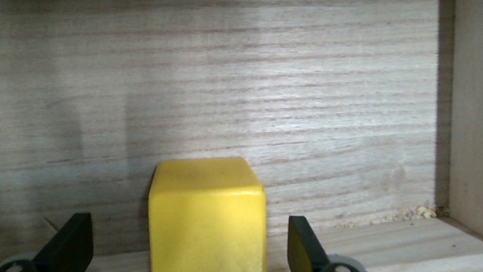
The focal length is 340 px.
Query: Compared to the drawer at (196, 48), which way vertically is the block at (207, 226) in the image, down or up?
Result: Down
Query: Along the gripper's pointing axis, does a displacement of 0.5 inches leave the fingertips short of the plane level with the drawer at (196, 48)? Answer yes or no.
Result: Yes
